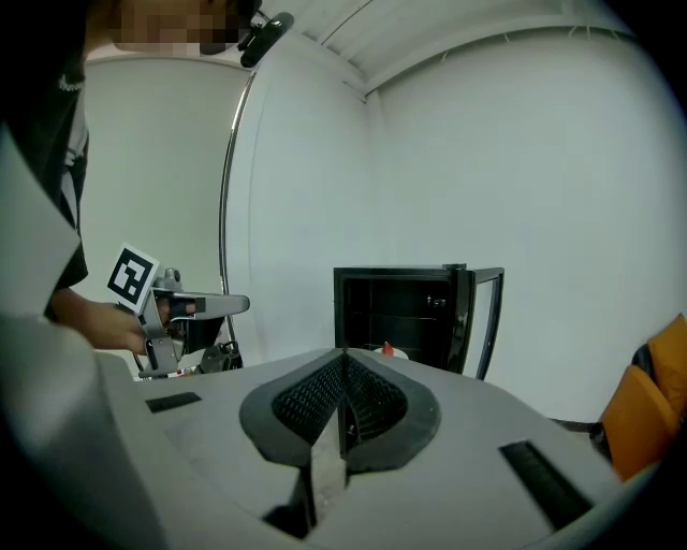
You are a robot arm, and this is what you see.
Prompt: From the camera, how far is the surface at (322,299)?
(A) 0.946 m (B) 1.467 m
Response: (A) 0.946 m

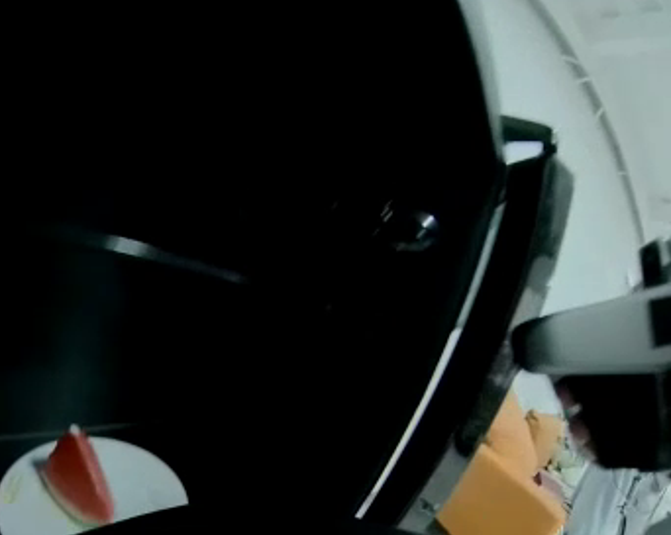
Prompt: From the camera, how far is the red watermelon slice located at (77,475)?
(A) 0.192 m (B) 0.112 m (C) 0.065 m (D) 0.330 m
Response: (B) 0.112 m

